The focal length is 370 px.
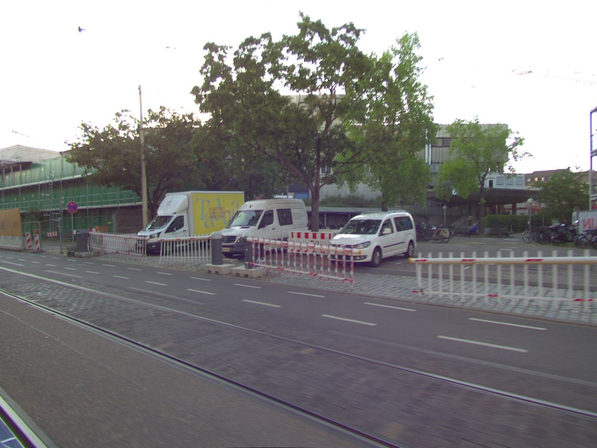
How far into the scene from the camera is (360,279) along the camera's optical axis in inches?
435

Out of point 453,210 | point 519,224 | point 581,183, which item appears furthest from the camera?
point 453,210

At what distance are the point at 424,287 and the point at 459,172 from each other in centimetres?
2610

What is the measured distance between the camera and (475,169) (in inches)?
1398

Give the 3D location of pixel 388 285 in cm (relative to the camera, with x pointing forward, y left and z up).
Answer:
(978, -229, -155)

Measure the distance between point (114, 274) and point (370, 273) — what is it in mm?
8465

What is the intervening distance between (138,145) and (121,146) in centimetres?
152

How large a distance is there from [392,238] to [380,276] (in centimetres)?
261

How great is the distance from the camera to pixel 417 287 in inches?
369

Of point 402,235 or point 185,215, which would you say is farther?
point 185,215

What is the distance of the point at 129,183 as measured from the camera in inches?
889

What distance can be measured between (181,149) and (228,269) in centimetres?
1686

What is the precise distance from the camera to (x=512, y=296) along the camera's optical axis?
7.44 meters

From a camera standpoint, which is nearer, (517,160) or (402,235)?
(402,235)

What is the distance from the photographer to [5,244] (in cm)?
2742

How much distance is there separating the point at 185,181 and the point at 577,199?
31.3 m

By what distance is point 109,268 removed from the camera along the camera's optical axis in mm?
14186

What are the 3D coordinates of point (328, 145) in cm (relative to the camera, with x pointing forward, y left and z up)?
(1453, -116, 294)

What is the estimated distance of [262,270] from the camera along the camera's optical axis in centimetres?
1170

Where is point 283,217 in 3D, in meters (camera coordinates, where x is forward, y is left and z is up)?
(17.91, 0.74, 0.31)

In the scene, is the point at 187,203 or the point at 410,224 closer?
the point at 410,224

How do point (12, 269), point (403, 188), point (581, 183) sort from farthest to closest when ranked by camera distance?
point (581, 183)
point (403, 188)
point (12, 269)

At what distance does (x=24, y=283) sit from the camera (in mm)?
9699
